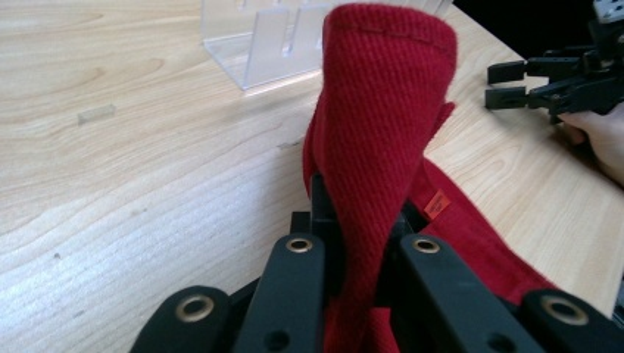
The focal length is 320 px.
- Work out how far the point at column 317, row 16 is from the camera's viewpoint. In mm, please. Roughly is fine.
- It's roughly 245 mm from the lens.
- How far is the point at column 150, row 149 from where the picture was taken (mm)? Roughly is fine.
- It's about 201 mm away.
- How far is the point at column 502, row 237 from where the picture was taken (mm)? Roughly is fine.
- About 259 mm.
